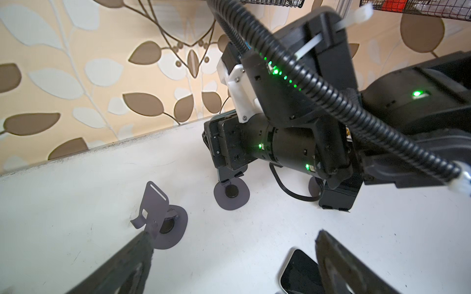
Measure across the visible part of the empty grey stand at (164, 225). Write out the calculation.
Physical size ≈ 10.1 cm
Edge pixels: (140, 204), (180, 239)
Apparent size = √((180 − 140)² + (239 − 204)²) = 53 px
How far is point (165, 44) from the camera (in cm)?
44.5
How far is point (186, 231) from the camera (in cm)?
33.3
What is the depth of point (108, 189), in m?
0.393
